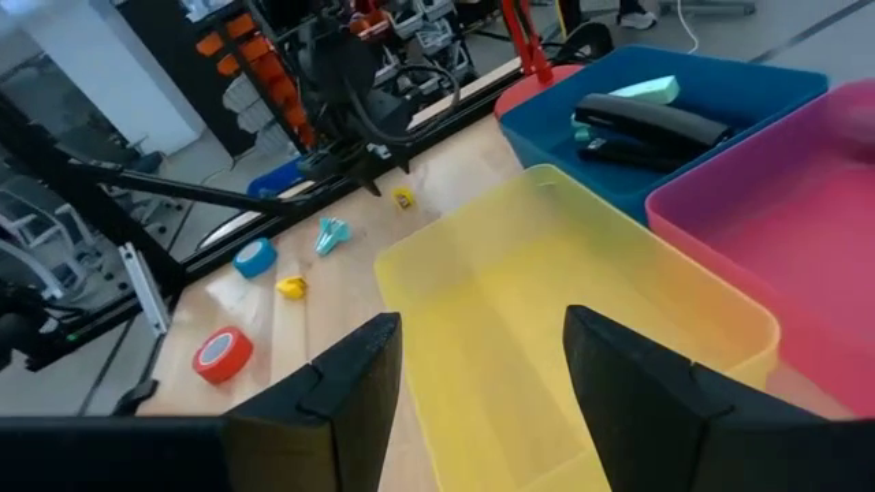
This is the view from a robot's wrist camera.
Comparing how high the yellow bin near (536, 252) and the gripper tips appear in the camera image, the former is higher.
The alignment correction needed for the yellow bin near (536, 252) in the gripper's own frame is 8.1 cm right and 9.6 cm down.
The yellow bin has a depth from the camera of 42.2 cm.
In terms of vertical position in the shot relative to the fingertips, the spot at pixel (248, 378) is further down.
